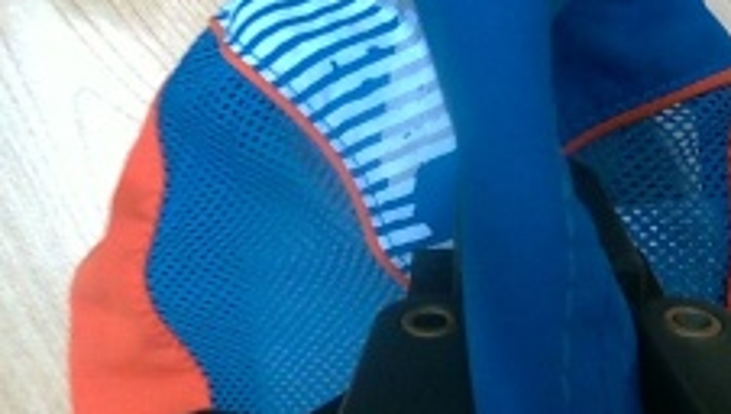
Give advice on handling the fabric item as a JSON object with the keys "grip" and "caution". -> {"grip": "pinch a fold of the solid cloth", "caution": "avoid snagging or tearing the mesh"}
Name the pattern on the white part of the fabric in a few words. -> blue stripes
For this image, is the camera closer to the spot seen at (525, 195) or not, when compared with point (726, 24)? (Y/N) -> Y
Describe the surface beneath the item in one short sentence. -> The item is on a pale surface with a light wood-like grain.
